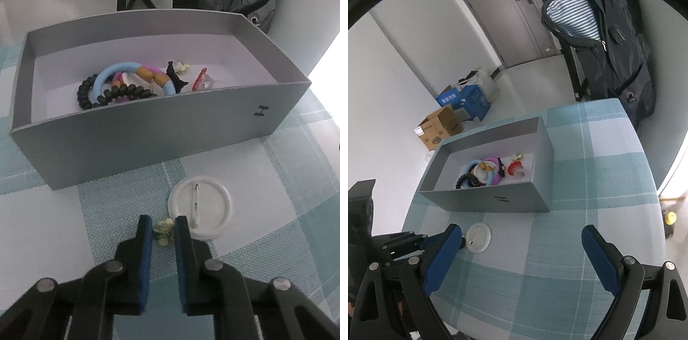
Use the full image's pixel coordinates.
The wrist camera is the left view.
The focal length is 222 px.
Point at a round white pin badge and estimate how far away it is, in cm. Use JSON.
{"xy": [202, 205], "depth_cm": 13.6}
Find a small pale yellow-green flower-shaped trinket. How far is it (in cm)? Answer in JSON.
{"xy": [163, 230], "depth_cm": 12.2}
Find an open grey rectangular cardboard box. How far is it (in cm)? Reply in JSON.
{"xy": [161, 140], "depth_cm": 12.1}
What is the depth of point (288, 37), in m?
0.332
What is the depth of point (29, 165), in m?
0.133
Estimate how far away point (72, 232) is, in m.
0.119
